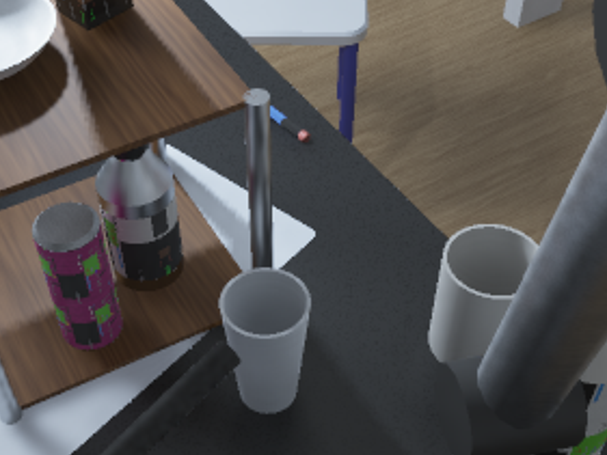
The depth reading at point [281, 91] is 105cm.
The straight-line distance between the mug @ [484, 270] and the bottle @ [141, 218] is 29cm.
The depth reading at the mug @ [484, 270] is 80cm.
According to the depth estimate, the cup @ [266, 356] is 69cm from the camera.
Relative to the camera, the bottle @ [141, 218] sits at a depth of 77cm.
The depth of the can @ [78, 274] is 72cm.
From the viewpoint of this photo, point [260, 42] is 175cm away.
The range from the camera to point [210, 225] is 91cm.
